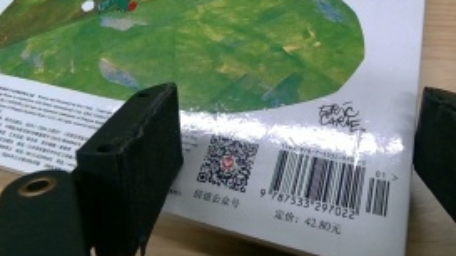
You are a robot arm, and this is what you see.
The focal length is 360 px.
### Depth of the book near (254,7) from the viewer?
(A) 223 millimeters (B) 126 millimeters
B

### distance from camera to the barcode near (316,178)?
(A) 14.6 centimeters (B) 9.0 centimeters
B

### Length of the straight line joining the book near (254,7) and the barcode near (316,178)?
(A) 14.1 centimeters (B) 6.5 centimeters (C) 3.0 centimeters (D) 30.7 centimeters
B

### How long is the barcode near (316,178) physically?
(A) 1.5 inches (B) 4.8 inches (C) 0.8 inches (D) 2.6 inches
C

